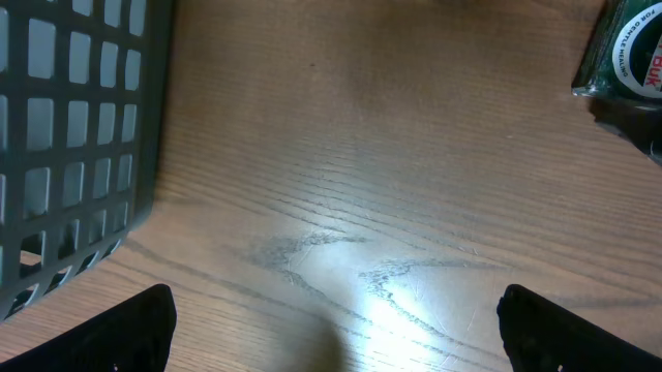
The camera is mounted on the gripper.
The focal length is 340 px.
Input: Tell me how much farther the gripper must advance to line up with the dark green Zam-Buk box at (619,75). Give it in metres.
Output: 0.144 m.
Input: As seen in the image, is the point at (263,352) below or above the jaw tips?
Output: The point at (263,352) appears below the jaw tips in the image.
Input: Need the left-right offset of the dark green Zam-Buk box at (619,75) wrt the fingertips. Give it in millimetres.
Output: Probably 177 mm right.
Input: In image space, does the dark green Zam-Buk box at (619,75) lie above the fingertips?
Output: Yes.
